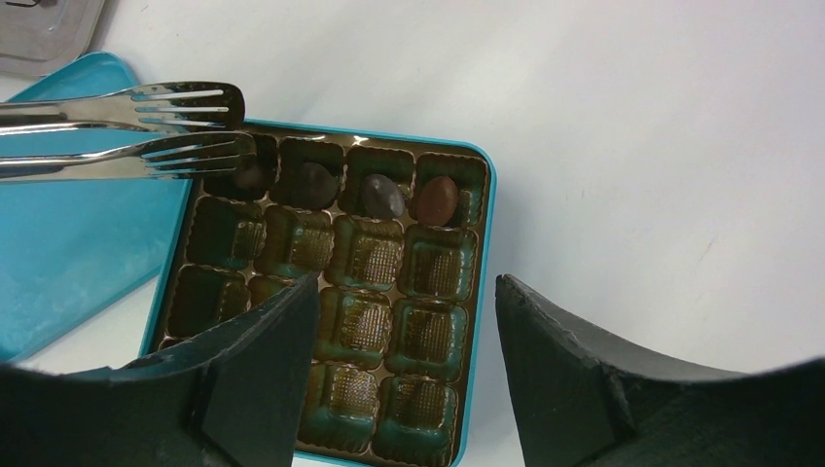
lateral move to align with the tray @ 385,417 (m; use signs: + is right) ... -0.012
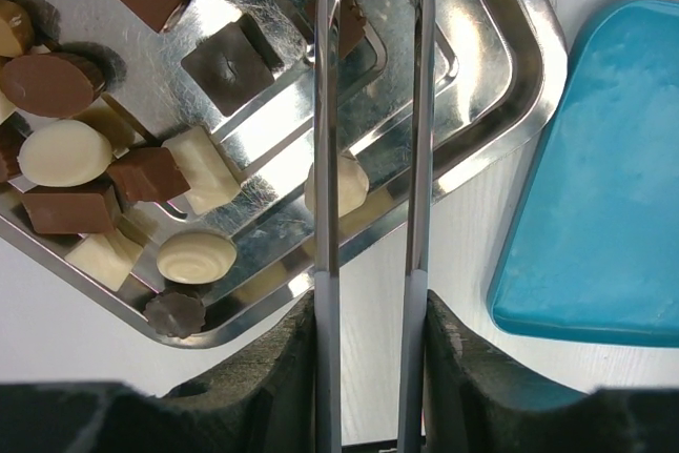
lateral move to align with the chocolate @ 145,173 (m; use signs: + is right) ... -0.092
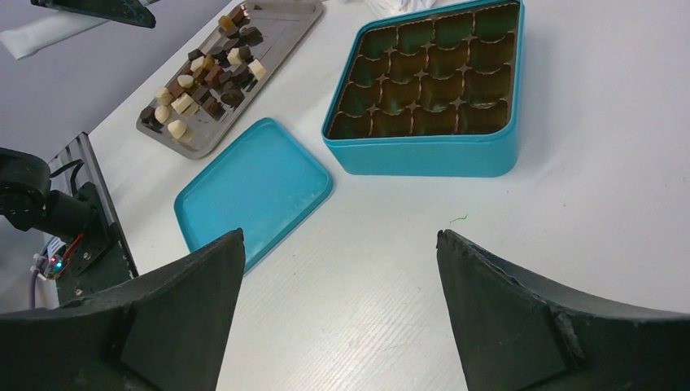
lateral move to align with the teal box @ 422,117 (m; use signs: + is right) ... +0.078
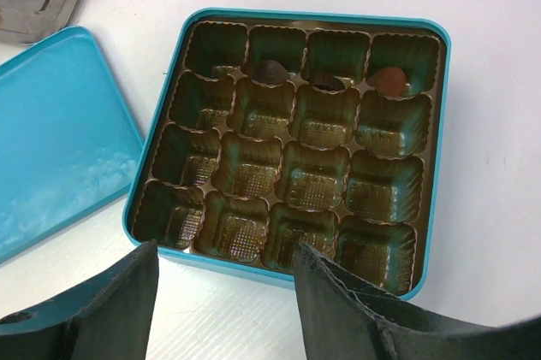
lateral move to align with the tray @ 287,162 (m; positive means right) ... +0.044
